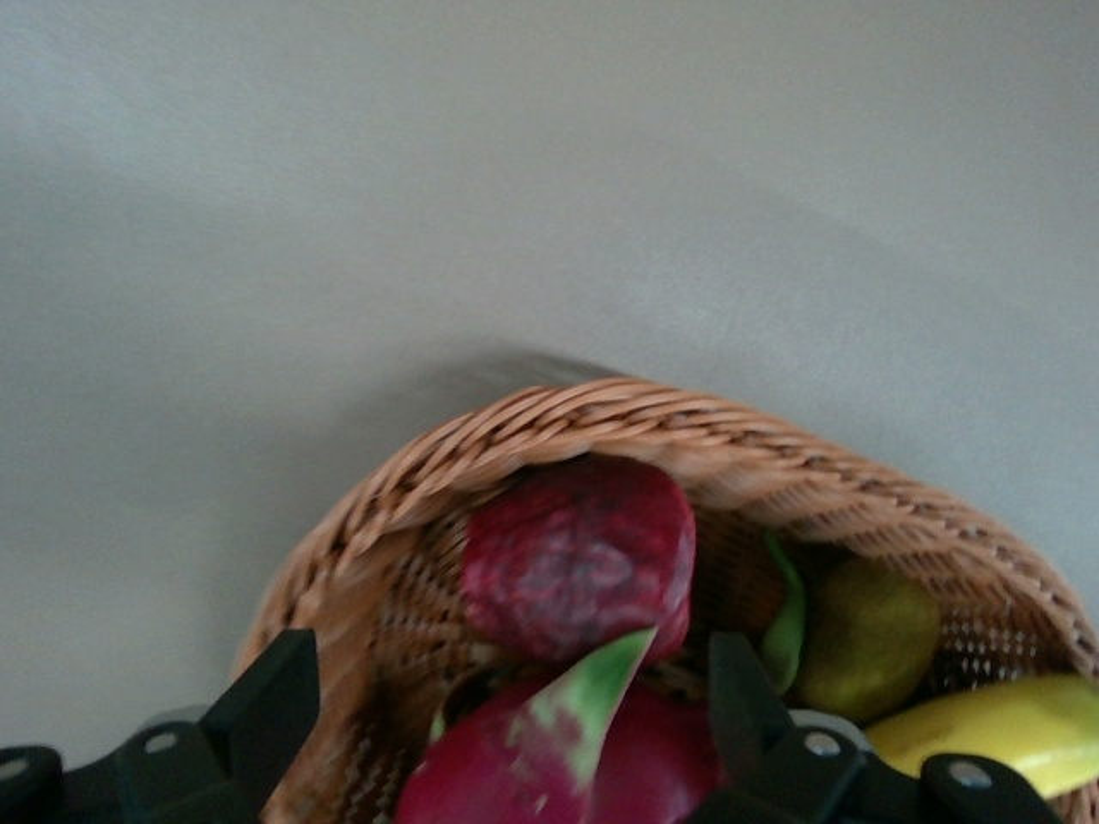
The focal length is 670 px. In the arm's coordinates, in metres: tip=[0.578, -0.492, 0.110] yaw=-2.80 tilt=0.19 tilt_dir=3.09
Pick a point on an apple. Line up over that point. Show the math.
Apple: at (582, 553)
Spot straight below the gripper: (496, 593)
Error right in the picture ≈ 0.026 m
Error up in the picture ≈ 0.014 m
Picture right, in the arm's axes = (cos(yaw), sin(yaw)) = (cos(-2.80), sin(-2.80)) = (-0.942, -0.335)
Picture up, in the arm's axes = (-sin(yaw), cos(yaw)) = (0.335, -0.942)
Move = error right × picture right + error up × picture up = 0.026 × (-0.942, -0.335) + 0.014 × (0.335, -0.942) = (-0.020, -0.022) m
New position = tip + move = (0.578, -0.492) + (-0.020, -0.022) = (0.558, -0.514) m
Length of the move = √((-0.020)² + (-0.022)²) = 0.030 m
Lined up to begin with (within 0.02 m)? 0.030 ≥ 0.02, so no
